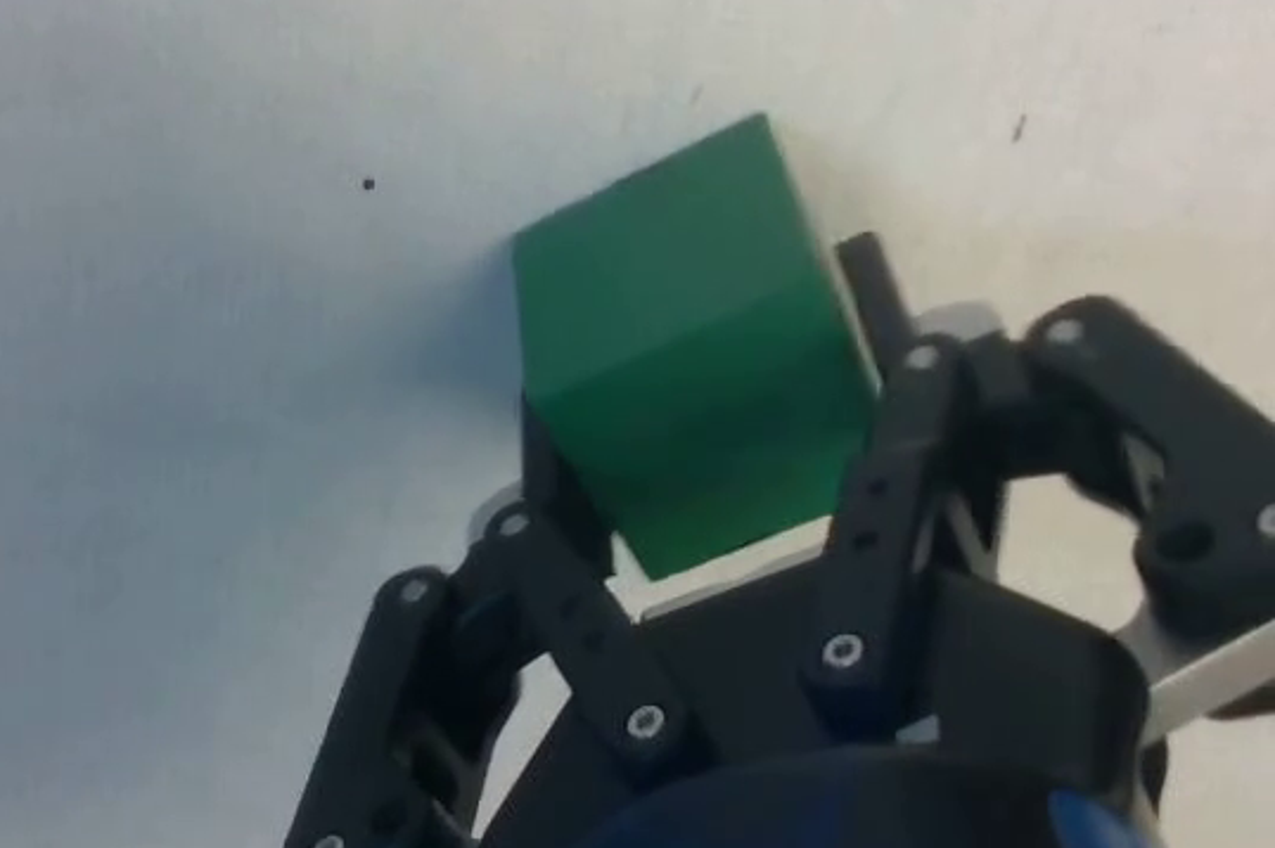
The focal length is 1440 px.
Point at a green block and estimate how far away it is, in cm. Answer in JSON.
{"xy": [693, 370], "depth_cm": 22.4}
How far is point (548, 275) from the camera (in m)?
0.26
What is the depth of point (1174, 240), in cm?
27.1
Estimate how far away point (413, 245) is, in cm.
26.3
